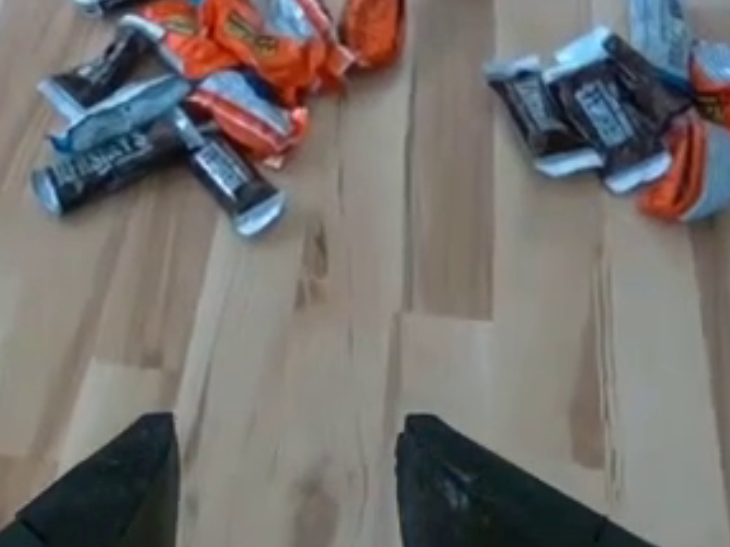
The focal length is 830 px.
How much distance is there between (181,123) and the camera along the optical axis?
424 millimetres

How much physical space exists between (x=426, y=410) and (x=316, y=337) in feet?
0.191

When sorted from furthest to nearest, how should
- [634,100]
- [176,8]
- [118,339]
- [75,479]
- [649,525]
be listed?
[176,8] → [634,100] → [118,339] → [649,525] → [75,479]

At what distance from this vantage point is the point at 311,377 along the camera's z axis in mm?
360

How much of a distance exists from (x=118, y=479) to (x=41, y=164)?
38.1cm

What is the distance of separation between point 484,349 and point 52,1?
341 mm

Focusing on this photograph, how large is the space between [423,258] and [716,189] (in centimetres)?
13.2

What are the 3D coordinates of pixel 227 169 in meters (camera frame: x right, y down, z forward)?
(-0.070, -0.052, 0.410)

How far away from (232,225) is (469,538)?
0.335m

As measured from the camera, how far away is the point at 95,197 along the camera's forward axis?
1.335ft

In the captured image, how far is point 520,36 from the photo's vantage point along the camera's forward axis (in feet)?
1.596

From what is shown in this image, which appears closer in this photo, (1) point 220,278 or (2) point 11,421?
(2) point 11,421

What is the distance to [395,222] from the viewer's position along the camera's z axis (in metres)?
0.411

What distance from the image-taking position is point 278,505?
0.328 m

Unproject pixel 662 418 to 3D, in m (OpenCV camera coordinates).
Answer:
(0.119, 0.060, 0.360)

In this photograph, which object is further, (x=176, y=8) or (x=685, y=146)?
(x=176, y=8)

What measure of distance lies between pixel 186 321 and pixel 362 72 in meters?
0.181

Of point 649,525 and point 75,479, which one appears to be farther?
point 649,525

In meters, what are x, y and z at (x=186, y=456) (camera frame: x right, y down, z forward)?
(-0.075, 0.077, 0.336)

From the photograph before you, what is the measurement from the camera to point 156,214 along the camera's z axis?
406mm

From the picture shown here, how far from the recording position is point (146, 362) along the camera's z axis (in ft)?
1.178

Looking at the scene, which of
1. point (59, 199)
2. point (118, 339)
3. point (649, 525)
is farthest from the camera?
point (59, 199)

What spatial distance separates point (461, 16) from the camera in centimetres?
49.5
